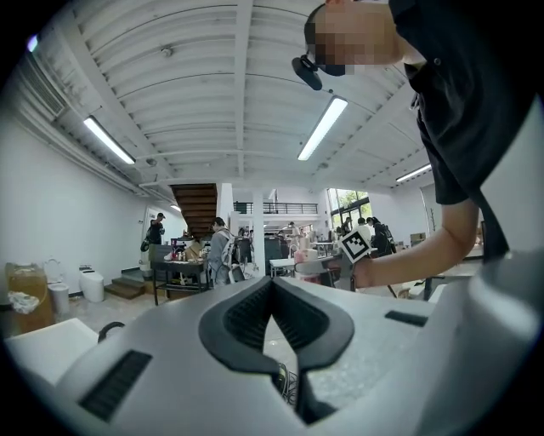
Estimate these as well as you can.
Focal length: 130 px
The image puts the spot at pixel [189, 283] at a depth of 2.16 m.
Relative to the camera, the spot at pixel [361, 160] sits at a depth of 2.58 m.
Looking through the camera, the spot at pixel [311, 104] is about 1.35 m away.
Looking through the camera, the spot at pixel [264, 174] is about 3.06 m away.
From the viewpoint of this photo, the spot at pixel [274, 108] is 1.43 m away.
